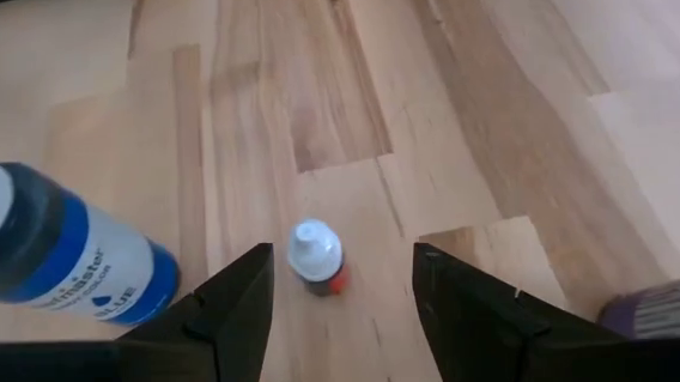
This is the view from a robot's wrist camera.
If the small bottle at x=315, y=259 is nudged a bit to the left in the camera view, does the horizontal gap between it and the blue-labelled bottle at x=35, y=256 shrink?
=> Yes
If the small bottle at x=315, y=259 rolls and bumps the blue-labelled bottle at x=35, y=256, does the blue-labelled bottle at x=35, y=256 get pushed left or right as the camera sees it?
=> Left
